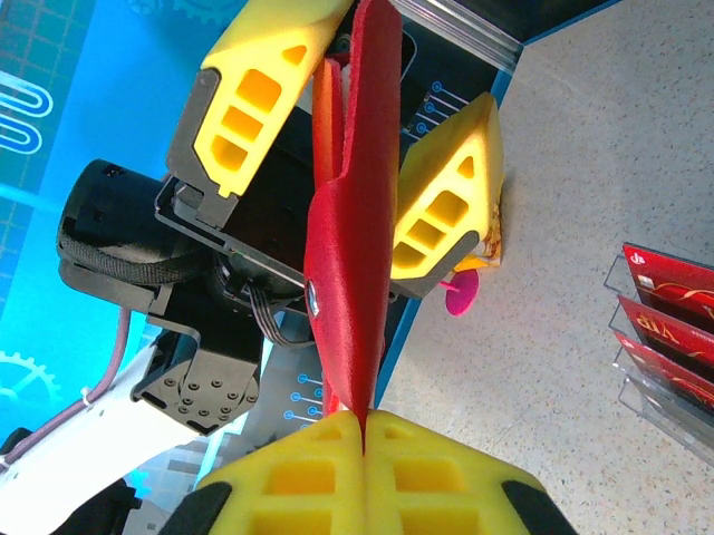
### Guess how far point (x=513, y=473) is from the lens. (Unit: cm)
about 6.5cm

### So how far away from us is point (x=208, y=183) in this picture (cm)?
about 13.7cm

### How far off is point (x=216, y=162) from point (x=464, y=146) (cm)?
about 7.3cm

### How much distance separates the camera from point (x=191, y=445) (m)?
about 0.741m

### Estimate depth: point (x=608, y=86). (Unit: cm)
about 48.9cm

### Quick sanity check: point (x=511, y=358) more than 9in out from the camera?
yes

